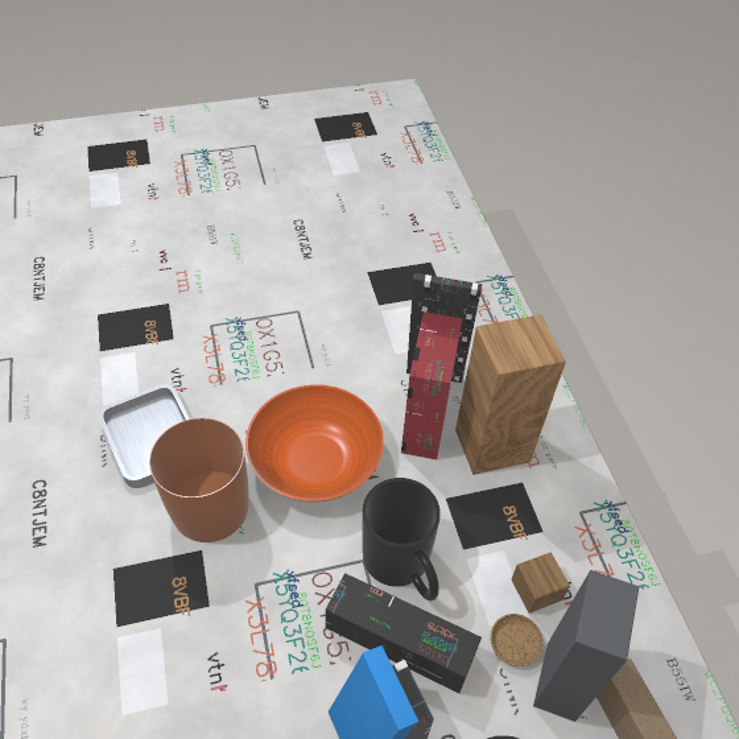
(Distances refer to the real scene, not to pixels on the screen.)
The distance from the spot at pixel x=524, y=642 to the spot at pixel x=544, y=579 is 6.7 cm.
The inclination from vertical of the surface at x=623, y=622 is 90 degrees.
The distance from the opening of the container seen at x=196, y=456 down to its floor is 10.2 cm.
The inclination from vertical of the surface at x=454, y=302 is 10 degrees.
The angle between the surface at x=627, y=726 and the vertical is 0 degrees.
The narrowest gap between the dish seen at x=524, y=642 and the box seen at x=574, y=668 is 0.5 cm.
